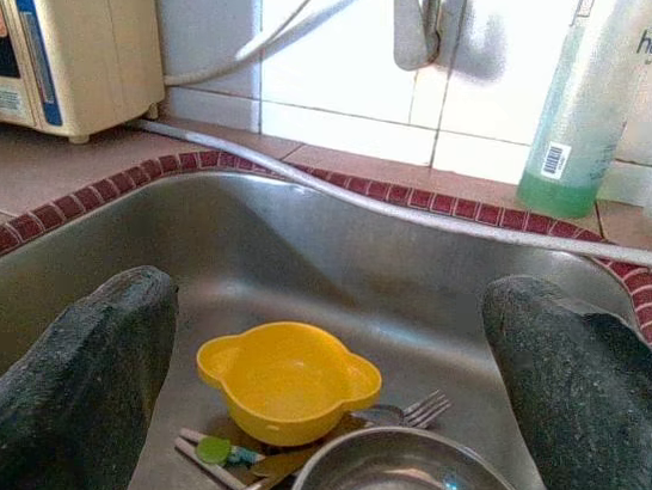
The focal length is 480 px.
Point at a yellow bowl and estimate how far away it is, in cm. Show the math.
Location: (288, 379)
Edges: (229, 411), (338, 341)
Apparent size = sqrt((338 - 229)^2 + (411 - 341)^2) = 130 px
Physical size ≈ 10.8 cm
Distance from the camera = focal length * physical size / apparent size = 480 * 10.8 / 130 = 39.9 cm
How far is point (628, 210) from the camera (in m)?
0.402
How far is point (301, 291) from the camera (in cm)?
48.9
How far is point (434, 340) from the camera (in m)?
0.446
